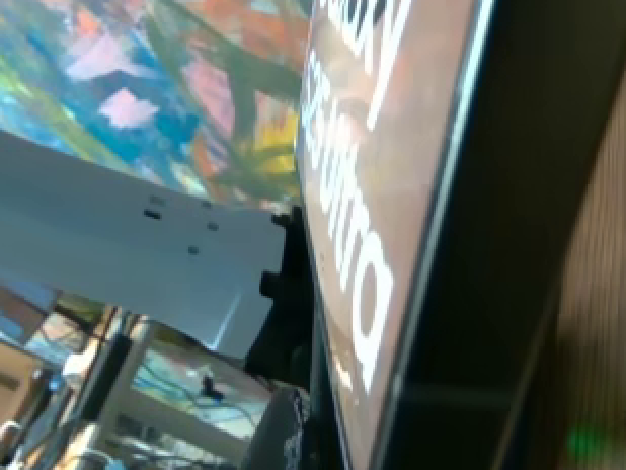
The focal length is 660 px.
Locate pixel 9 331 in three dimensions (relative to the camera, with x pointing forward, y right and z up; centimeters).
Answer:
(233.2, -107.1, -33.7)

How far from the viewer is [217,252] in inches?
12.50

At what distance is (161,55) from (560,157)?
1140 millimetres

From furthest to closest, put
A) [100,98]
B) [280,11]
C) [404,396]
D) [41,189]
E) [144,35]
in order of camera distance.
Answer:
[100,98], [144,35], [280,11], [41,189], [404,396]

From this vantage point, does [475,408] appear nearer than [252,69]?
Yes

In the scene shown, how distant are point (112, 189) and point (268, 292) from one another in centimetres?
9.0

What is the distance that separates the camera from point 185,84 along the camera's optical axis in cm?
115.8

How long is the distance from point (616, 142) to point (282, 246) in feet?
0.793

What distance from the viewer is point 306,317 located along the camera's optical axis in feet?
1.057

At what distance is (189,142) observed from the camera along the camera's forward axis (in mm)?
1317

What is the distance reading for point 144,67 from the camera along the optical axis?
3.780 ft

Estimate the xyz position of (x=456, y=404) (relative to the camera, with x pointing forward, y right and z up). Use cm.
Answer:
(5.8, 1.2, -1.5)

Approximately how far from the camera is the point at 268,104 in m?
1.140

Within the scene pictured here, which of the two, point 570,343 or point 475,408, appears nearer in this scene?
point 475,408

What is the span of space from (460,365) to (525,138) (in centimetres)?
2.0

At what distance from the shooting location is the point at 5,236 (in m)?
0.290

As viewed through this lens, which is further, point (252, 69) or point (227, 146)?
point (227, 146)

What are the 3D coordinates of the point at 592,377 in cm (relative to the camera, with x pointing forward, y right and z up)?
(35.7, 15.0, -7.6)

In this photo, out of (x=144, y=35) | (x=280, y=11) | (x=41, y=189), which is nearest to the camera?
(x=41, y=189)

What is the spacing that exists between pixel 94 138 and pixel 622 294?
4.082ft

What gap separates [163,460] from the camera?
2.130 metres

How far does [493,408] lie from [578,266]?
37.8cm

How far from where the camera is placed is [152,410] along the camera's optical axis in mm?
1541
